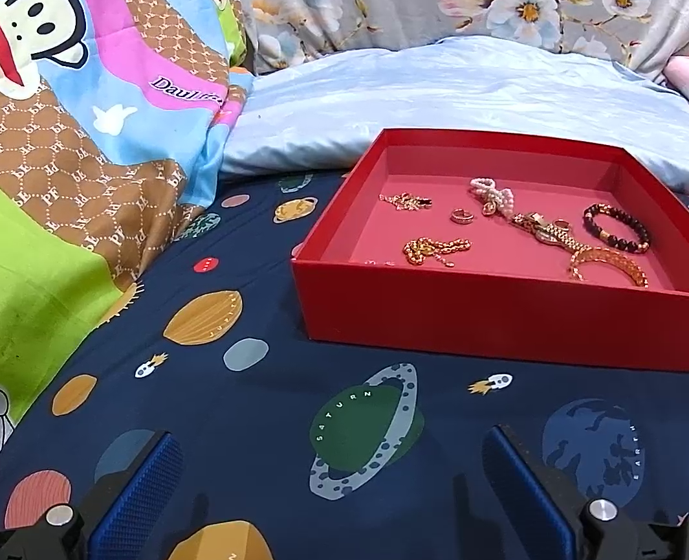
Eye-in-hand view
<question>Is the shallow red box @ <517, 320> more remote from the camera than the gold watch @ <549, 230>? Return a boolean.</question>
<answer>false</answer>
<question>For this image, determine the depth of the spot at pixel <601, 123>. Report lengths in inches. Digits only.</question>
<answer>16.7</answer>
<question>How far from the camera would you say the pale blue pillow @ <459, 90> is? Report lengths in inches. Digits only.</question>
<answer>22.2</answer>
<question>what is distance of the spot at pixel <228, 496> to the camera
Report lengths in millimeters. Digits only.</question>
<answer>136</answer>
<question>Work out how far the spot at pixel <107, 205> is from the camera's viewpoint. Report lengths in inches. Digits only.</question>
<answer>11.7</answer>
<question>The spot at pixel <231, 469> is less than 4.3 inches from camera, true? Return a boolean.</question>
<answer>false</answer>
